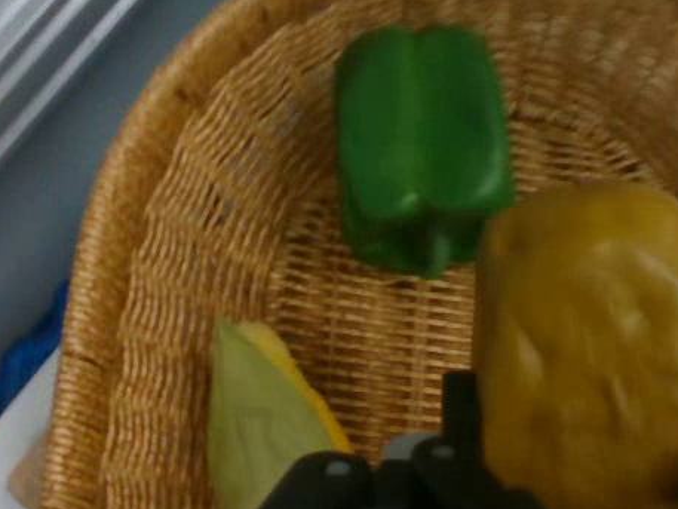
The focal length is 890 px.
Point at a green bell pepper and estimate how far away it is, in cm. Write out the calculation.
Location: (422, 144)
Edges: (420, 30), (429, 278)
Apparent size = sqrt((429 - 420)**2 + (278 - 30)**2) = 248 px
Physical size ~ 9.3 cm
Depth = focal length * physical size / apparent size = 890 * 9.3 / 248 = 33.4 cm
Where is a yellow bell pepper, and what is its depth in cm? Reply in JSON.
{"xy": [603, 352], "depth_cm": 14.4}
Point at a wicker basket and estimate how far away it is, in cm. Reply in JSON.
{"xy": [184, 226], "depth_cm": 33.0}
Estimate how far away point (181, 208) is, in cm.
32.9
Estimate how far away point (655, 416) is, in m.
0.146
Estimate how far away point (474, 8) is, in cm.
34.7
